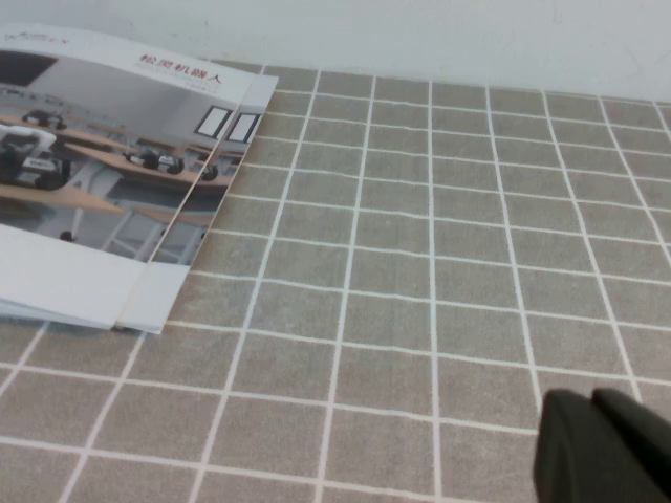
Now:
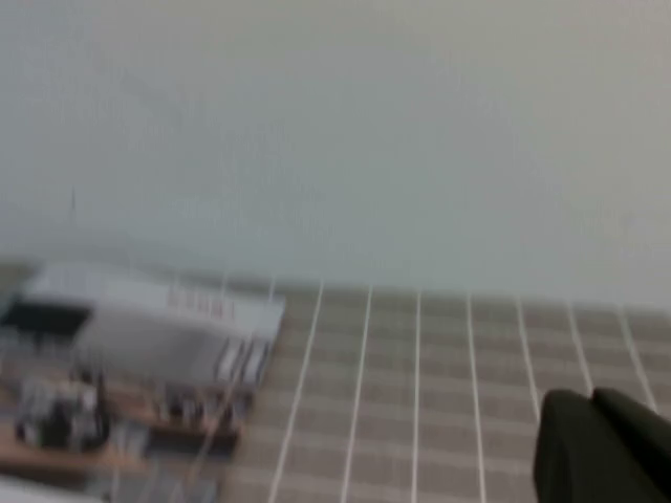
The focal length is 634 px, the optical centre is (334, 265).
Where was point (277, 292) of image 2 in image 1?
[269, 72]
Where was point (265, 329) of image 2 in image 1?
[256, 98]
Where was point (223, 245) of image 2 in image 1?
[204, 20]
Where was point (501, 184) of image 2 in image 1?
out of view
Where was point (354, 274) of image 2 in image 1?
[354, 59]
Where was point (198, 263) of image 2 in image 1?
[175, 46]
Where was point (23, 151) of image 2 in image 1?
out of view
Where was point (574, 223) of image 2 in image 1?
out of view
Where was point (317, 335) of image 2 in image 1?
[312, 108]
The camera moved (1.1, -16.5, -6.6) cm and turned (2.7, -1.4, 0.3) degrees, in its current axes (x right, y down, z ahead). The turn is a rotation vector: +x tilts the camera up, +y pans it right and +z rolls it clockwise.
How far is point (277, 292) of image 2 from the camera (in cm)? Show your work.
In image 1: (269, 72)
Lens distortion: small
With the camera's turn undone = (269, 72) rotated by (-2.7, 1.4, -0.3) degrees = (284, 105)
Disparity in y = 105 - 292 = -187 px
Pixels from centre = 105 - 265 = -160 px
Depth = (focal length * move down - pixels from centre * move ahead) / disparity = (634 * (-16.5) - (-160) * (-6.6)) / (-187) = (-10461 - 1056) / (-187) = -11517 / (-187) = 61.6 cm
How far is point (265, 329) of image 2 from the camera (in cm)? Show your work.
In image 1: (256, 98)
Lens distortion: small
With the camera's turn undone = (256, 98) rotated by (-2.7, 1.4, -0.3) degrees = (272, 130)
Disparity in y = 130 - 329 = -199 px
Pixels from centre = 130 - 265 = -135 px
Depth = (focal length * move down - pixels from centre * move ahead) / disparity = (634 * (-16.5) - (-135) * (-6.6)) / (-199) = (-10461 - 891) / (-199) = -11352 / (-199) = 57.0 cm
